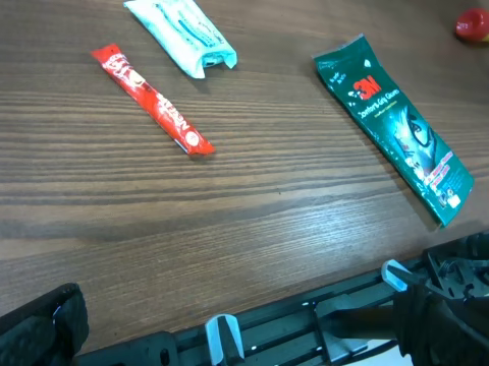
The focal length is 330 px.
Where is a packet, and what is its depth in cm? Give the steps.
Position in the image: (383, 112)
Edges: (336, 50), (459, 208)
Span in pixels = √((459 − 336)² + (208 − 50)²) = 200 px
Actual span ≈ 28.8 cm
Distance from the camera = focal length × actual span ÷ span in pixels = 330 × 28.8 ÷ 200 = 47.5 cm
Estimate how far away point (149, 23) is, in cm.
36.7
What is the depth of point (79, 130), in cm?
30.6
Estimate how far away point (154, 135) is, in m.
0.333
